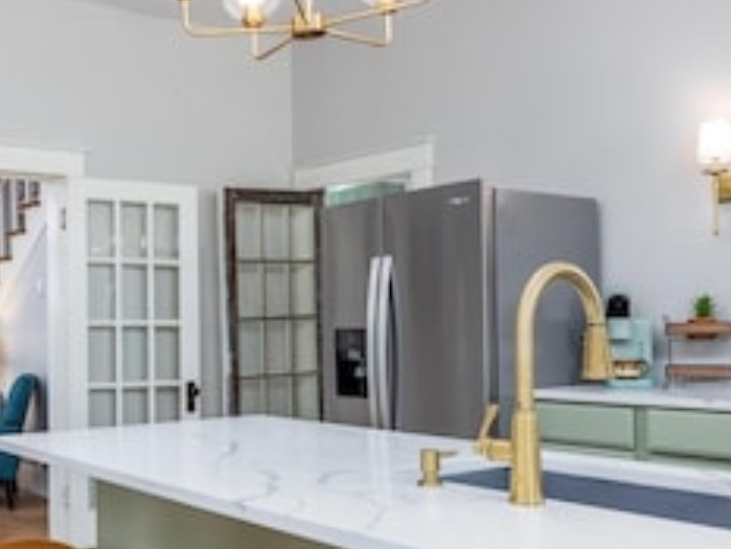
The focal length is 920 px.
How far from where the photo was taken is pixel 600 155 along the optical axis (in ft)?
14.7

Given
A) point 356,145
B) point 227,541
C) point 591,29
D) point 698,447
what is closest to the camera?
point 227,541

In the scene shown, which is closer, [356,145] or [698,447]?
[698,447]

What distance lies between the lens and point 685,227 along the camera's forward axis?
4218 millimetres

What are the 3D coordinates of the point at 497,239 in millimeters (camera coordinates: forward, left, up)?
(3986, -480, 129)

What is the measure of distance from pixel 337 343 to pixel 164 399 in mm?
1204

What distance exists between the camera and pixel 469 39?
196 inches

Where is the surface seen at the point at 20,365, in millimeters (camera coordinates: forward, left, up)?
(6855, 2702, -707)

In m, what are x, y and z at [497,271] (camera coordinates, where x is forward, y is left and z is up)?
(3.97, -0.48, 0.00)

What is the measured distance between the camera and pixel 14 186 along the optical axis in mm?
7284

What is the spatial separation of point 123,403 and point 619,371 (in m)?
2.53

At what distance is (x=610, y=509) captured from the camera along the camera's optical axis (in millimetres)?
1722

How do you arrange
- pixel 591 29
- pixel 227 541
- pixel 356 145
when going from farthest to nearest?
1. pixel 356 145
2. pixel 591 29
3. pixel 227 541

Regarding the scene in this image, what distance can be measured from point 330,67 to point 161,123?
1063 mm

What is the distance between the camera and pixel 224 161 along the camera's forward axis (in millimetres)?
5608

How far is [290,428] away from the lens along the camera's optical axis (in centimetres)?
273

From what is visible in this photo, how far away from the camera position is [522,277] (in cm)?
411

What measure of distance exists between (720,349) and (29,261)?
4.68 metres

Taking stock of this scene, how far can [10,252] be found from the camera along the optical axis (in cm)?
718

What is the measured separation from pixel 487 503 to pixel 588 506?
170 mm

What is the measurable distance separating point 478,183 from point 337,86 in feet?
6.22

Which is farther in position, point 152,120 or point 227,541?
point 152,120

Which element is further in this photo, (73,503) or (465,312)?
(73,503)
